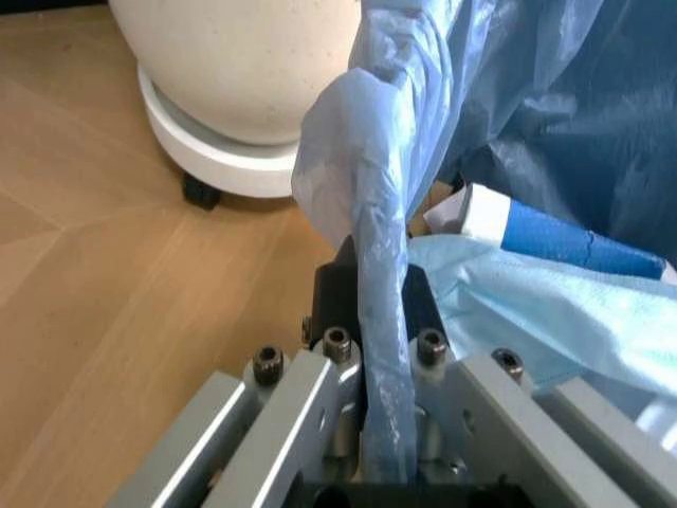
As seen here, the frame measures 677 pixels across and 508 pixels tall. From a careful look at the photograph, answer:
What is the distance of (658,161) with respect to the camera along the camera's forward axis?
6.60 inches

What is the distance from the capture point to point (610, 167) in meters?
0.181

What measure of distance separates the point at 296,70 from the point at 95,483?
0.414m

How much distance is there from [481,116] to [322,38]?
0.227 metres

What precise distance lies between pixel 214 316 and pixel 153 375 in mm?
91

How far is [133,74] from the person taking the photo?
64.6 centimetres

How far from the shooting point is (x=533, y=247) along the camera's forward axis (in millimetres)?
173

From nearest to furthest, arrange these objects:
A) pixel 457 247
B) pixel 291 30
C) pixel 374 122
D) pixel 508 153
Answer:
pixel 374 122 → pixel 457 247 → pixel 508 153 → pixel 291 30

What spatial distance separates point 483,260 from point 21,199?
64.6 cm

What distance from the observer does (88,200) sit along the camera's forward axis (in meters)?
0.522

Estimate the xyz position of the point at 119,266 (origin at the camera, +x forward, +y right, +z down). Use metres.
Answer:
(0.486, -0.311, 0.012)

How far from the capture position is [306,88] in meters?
0.391

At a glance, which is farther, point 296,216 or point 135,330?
point 296,216

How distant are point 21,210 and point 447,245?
24.30 inches

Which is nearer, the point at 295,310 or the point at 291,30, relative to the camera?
the point at 291,30

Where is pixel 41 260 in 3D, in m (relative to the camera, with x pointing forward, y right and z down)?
(0.473, -0.411, 0.006)

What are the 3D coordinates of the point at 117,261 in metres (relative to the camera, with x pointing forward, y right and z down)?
(0.487, -0.313, 0.007)

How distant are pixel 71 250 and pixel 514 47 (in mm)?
569

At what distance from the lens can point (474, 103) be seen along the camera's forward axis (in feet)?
0.601

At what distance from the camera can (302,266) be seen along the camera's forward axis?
0.534 m

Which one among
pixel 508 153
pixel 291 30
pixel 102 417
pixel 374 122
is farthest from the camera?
pixel 102 417

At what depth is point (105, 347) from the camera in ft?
1.438

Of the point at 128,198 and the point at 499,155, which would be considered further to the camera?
the point at 128,198
